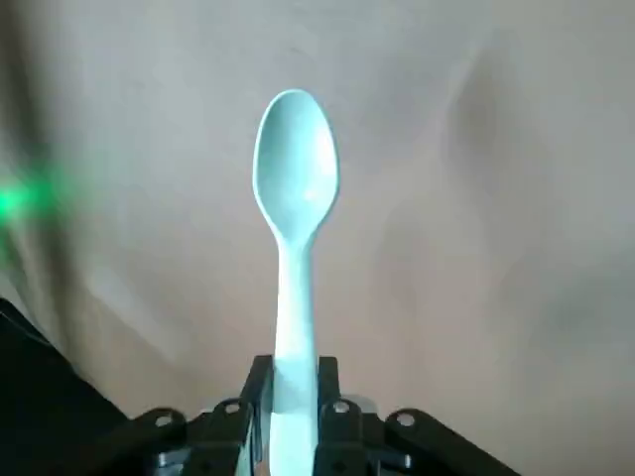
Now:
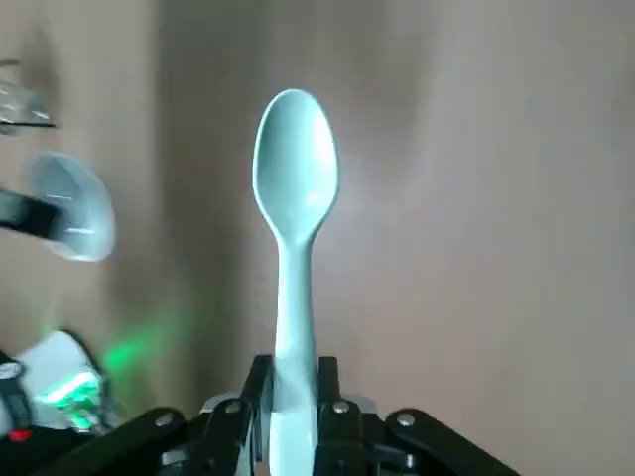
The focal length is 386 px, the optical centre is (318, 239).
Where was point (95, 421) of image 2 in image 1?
out of view
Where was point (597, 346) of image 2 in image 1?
[430, 252]
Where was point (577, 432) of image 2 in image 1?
[394, 360]
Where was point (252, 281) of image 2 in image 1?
[65, 115]
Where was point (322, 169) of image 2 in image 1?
moved
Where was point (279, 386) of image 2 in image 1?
moved
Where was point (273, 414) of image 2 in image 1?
moved
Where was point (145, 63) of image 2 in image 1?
out of view
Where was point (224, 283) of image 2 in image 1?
[40, 115]
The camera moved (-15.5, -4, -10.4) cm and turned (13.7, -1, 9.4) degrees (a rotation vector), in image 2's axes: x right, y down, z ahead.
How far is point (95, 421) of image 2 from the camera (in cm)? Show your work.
Same point in image 1: out of view, so can't triangulate
Estimated depth: about 78.8 cm
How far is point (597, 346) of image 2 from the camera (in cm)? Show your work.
Same point in image 1: (430, 252)
Lens distortion: small
Corrected for the turn = (430, 252) rotated by (-13.7, 1, -9.4) degrees = (449, 327)
Disparity in x = 449 - 597 = -148 px
Pixels from centre = 449 - 318 = 131 px
Depth = (focal length * move right - pixels from centre * move ahead) / disparity = (386 * (-15.5) - 131 * (-10.4)) / (-148) = (-5983 - (-1362.4)) / (-148) = -4620.6 / (-148) = 31.2 cm
